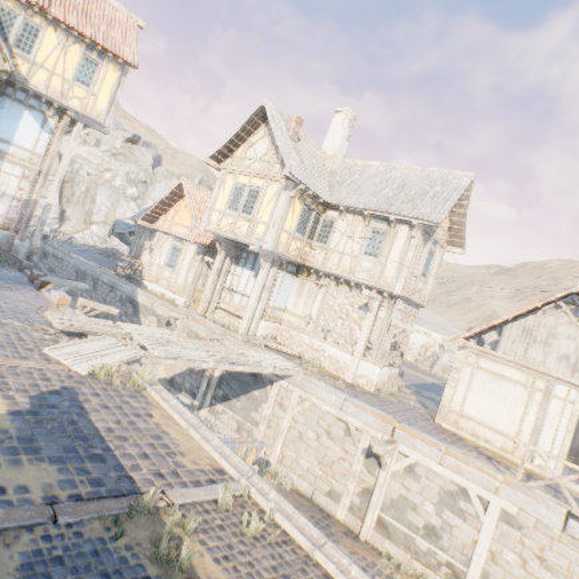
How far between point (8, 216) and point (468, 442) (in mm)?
19704

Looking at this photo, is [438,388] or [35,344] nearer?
[35,344]

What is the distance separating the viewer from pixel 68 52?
53.5 feet

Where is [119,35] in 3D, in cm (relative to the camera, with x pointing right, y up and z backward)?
(-792, 1186, -1813)

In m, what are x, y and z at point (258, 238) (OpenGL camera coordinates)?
(-1.34, 2.22, -17.64)

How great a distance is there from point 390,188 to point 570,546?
1325 cm

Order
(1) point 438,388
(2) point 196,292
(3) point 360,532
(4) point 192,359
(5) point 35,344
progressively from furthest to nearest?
(1) point 438,388 > (2) point 196,292 > (3) point 360,532 > (4) point 192,359 > (5) point 35,344

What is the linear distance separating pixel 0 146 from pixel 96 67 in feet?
17.3

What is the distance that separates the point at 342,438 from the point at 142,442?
29.6 feet

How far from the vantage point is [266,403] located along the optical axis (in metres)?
16.2

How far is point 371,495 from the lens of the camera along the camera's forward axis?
1381 cm

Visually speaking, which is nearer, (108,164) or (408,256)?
(408,256)

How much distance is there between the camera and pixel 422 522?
13012 mm

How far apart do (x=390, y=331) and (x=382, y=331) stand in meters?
0.33

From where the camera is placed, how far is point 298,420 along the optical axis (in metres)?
15.4

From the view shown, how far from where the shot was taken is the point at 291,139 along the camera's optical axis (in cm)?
1839

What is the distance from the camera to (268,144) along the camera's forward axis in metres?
18.1

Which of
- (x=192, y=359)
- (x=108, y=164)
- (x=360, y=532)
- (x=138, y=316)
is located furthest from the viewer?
(x=108, y=164)

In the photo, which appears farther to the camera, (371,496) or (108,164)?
(108,164)

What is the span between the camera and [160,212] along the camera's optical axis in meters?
23.3

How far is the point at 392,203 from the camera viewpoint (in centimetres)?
1827

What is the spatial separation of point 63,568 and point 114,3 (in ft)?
74.8

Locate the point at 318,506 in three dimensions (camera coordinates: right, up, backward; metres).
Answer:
(0.83, -6.70, -14.40)
